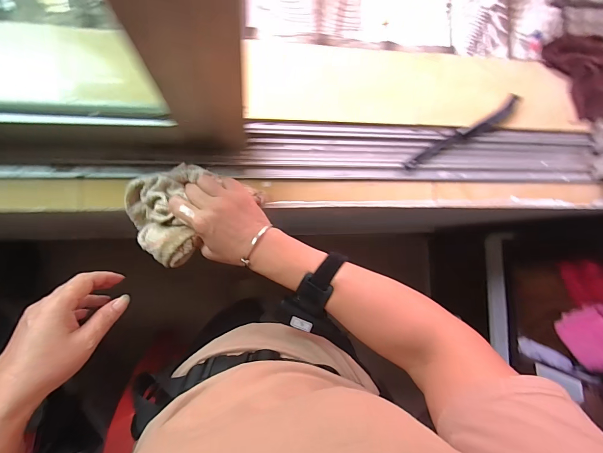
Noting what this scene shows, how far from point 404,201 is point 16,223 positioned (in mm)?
1234

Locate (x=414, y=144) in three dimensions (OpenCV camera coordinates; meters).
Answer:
(0.175, -0.127, 0.510)

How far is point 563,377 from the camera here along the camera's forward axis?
0.783 metres

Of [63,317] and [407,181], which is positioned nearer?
[63,317]

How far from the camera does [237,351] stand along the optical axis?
0.371 metres

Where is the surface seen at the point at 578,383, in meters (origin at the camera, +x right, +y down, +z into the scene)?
(0.650, 0.368, 0.761)

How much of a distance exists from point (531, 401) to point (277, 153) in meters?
0.400

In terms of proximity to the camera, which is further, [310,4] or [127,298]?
[310,4]

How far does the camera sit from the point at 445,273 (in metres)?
1.182

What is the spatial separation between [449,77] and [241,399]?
56.3 cm

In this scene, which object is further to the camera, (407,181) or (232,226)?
(407,181)

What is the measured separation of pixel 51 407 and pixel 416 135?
3.522 ft

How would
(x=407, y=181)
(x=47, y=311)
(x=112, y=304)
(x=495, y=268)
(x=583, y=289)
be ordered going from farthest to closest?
(x=495, y=268) → (x=583, y=289) → (x=407, y=181) → (x=112, y=304) → (x=47, y=311)

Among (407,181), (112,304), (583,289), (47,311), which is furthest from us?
(583,289)

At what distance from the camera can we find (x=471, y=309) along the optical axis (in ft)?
3.590

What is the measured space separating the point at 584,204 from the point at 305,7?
1.858ft

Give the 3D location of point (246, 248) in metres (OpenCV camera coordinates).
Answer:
(-0.064, 0.026, 0.381)

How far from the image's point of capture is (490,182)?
1.743 feet

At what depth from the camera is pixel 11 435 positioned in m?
0.254

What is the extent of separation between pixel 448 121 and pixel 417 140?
0.088 meters

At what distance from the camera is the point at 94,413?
88.1 cm

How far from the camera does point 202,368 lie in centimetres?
36.4

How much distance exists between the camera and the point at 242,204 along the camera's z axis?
0.381 m
